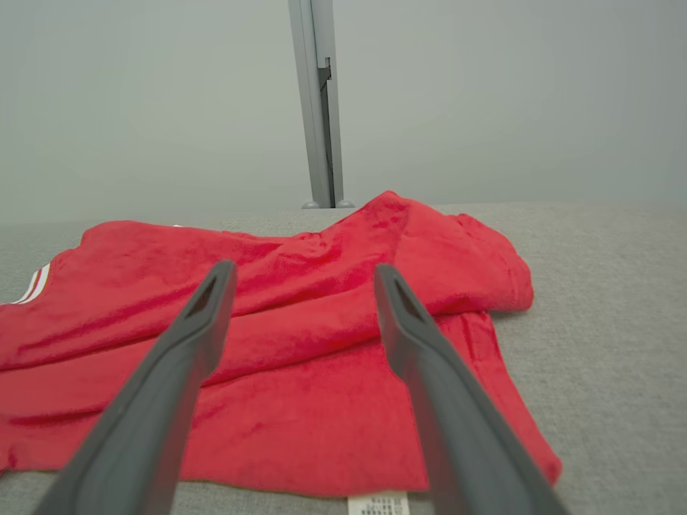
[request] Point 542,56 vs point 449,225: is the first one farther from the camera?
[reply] yes
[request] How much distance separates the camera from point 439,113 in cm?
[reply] About 59 centimeters from the camera.
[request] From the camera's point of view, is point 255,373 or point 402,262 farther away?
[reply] Point 402,262, it's more distant.
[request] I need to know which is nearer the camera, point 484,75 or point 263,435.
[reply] Point 263,435 is closest.
